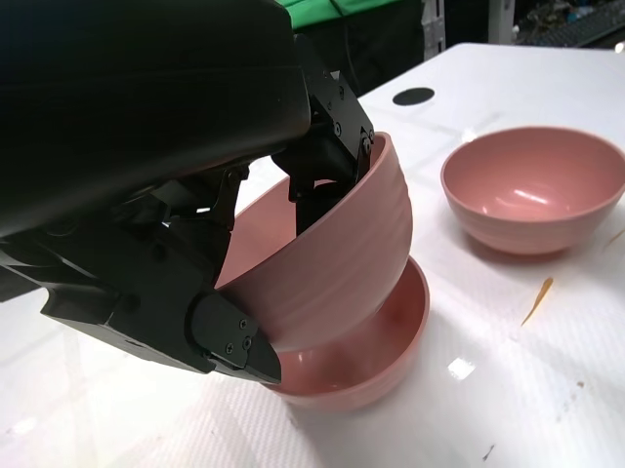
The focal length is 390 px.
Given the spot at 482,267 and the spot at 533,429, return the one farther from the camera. the spot at 482,267
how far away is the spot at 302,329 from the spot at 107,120 10.3 centimetres
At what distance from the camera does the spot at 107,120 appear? 5.5 centimetres
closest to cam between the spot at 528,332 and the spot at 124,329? the spot at 124,329
